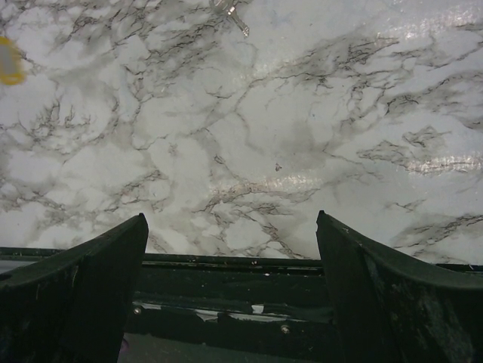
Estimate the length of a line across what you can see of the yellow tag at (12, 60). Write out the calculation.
Physical size ~ 5.6 cm
Endpoints: (12, 44), (12, 85)
Size in pixels = 85 - 44 = 41 px
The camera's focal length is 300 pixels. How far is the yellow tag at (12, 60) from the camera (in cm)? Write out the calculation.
Depth = focal length * physical size / size in pixels = 300 * 5.6 / 41 = 41.0 cm
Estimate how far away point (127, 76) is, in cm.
35.2
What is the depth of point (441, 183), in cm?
26.5
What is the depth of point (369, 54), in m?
0.256
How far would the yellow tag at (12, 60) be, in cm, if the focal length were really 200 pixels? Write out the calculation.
Depth = focal length * physical size / size in pixels = 200 * 5.6 / 41 = 27.3 cm
